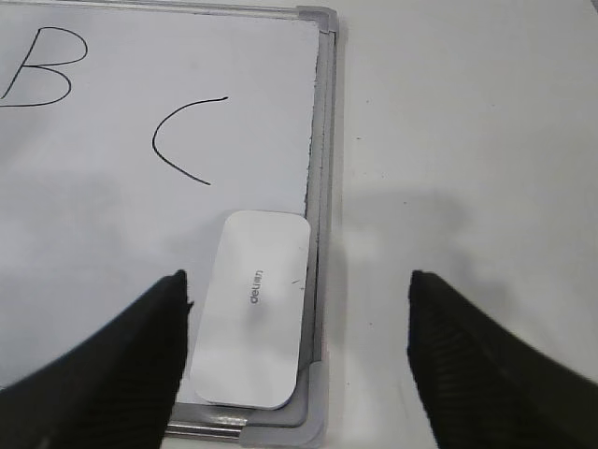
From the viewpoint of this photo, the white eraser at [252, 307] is 29.2 centimetres away.
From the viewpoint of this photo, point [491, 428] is 7.6 centimetres away.
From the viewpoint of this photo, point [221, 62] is 48.9 centimetres away.
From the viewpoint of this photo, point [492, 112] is 45.8 centimetres away.
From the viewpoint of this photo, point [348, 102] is 46.3 centimetres away.
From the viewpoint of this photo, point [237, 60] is 49.2 centimetres away.
